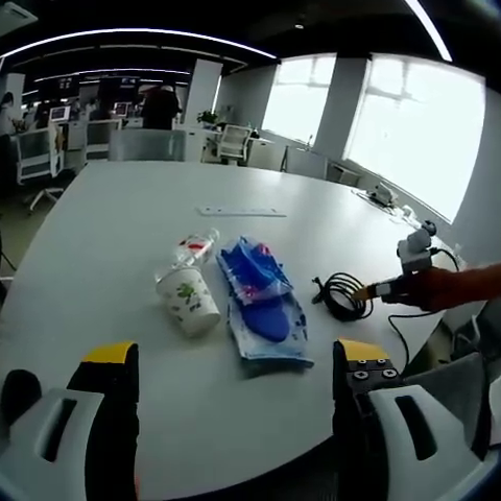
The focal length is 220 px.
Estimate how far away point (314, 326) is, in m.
0.34
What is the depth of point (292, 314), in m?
0.35
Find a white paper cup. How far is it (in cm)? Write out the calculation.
Pixel: (186, 296)
Edges: (173, 271), (203, 331)
Apparent span = sqrt((203 - 173)**2 + (331 - 271)**2) = 67 px
Actual span ~ 9.0 cm
Distance = focal length * actual span / apparent span = 220 * 9.0 / 67 = 29.6 cm
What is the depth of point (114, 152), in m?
0.91
